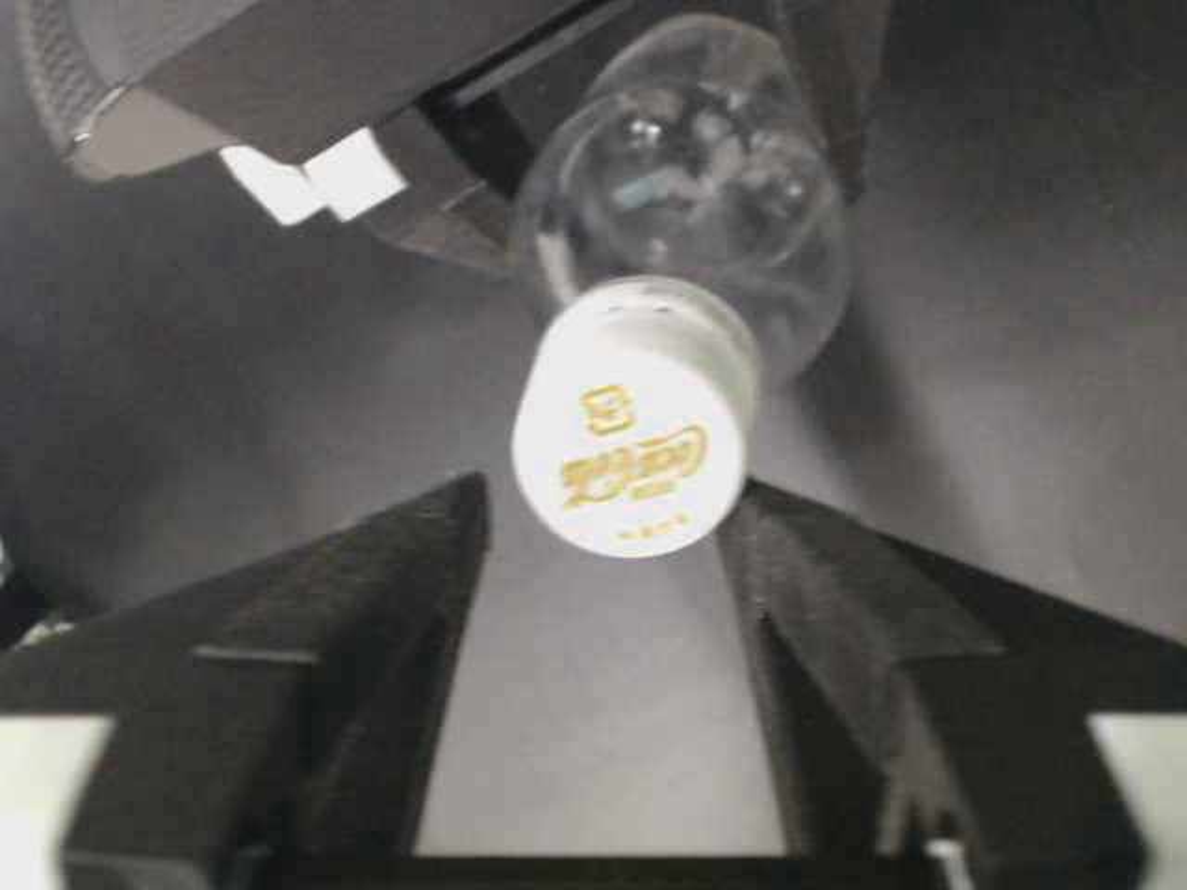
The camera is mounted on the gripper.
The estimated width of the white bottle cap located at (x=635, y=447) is 1.2 in.
